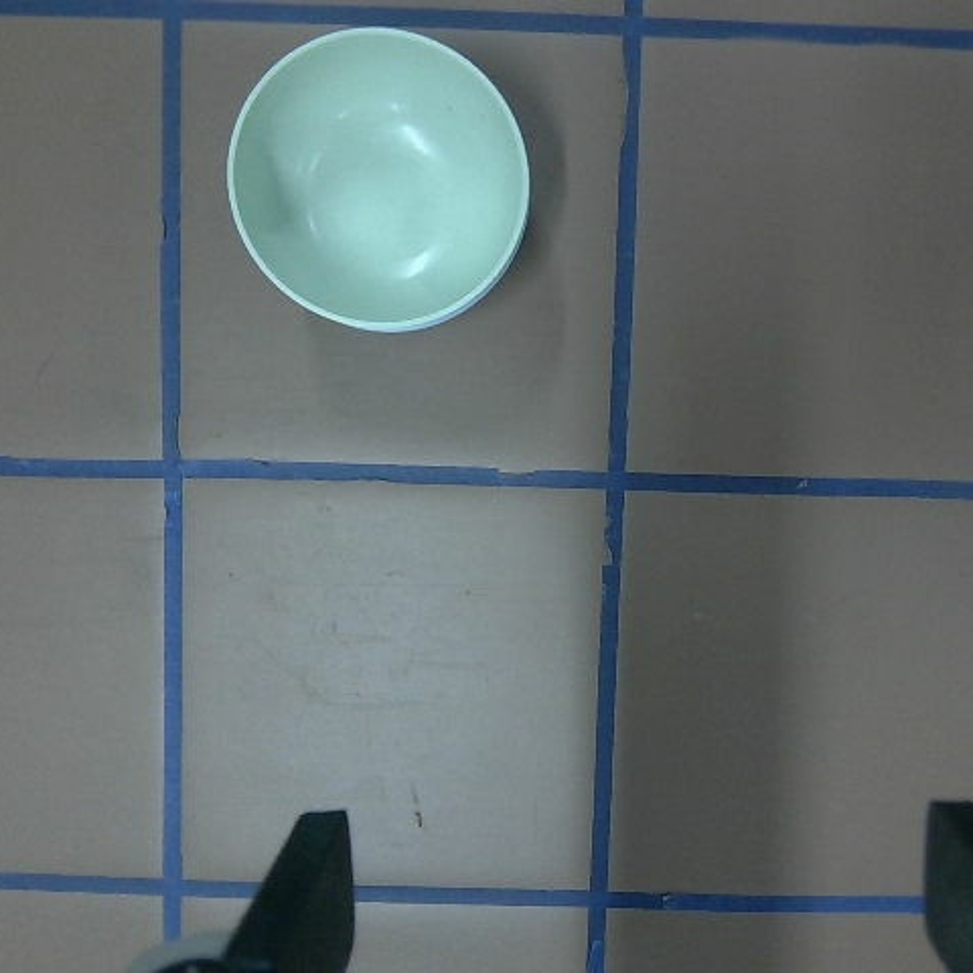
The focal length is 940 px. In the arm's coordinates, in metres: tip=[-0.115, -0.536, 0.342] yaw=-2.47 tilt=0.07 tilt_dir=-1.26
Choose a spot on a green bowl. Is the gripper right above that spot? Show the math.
Green bowl: at (380, 177)
Spot straight below the gripper: (571, 561)
Gap right in the image ≈ -0.096 m
Gap up in the image ≈ 0.205 m
Image right, in the arm's axes = (cos(yaw), sin(yaw)) = (cos(-2.47), sin(-2.47)) = (-0.783, -0.622)
Image up, in the arm's axes = (-sin(yaw), cos(yaw)) = (0.622, -0.783)
Move = gap right · image right + gap up · image up = -0.096 · (-0.783, -0.622) + 0.205 · (0.622, -0.783) = (0.203, -0.101) m
New position = tip + move = (-0.115, -0.536) + (0.203, -0.101) = (0.088, -0.637) m
Length of the move = √(0.203² + (-0.101)²) = 0.227 m
Lined up (within 0.02 m)? 0.227 ≥ 0.02, so no
